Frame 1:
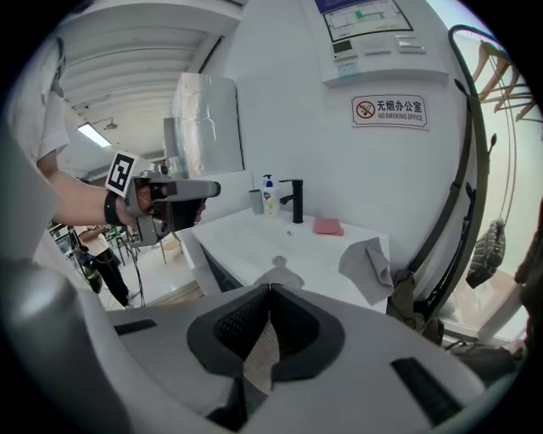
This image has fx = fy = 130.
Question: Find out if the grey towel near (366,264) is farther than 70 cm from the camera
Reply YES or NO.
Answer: NO.

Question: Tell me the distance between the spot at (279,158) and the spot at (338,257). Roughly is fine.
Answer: 53 cm.

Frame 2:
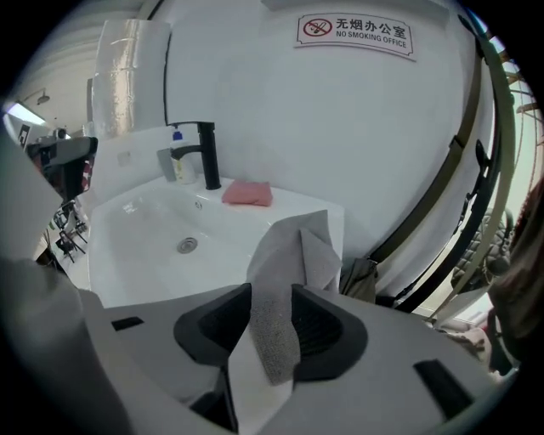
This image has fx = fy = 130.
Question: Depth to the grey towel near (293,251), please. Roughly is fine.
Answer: 17 cm.

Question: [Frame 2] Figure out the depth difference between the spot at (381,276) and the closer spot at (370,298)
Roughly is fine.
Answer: 5 cm.

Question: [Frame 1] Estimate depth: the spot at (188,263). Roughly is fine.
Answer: 70 cm.

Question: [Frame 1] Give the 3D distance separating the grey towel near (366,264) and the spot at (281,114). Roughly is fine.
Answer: 71 cm.

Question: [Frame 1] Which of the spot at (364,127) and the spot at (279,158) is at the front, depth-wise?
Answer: The spot at (364,127).

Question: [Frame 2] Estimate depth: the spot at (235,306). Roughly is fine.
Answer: 8 cm.

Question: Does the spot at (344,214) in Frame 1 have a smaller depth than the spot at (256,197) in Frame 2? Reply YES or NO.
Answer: NO.

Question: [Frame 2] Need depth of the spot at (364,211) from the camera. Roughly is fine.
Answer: 27 cm.

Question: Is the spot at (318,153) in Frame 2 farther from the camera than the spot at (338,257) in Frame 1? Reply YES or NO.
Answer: NO.

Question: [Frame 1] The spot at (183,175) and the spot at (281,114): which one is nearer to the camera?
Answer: The spot at (281,114).

